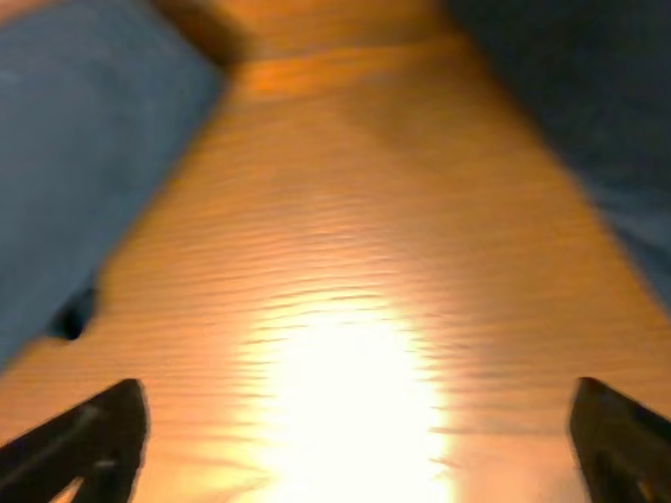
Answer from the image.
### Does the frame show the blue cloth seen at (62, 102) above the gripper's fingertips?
yes

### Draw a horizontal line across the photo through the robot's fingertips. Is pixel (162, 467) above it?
no

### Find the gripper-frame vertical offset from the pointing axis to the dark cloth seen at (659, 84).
up by 0.058 m

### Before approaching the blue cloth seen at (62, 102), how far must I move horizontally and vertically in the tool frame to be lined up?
left by 0.144 m / up by 0.045 m

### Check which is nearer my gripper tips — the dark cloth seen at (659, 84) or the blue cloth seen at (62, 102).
dark cloth

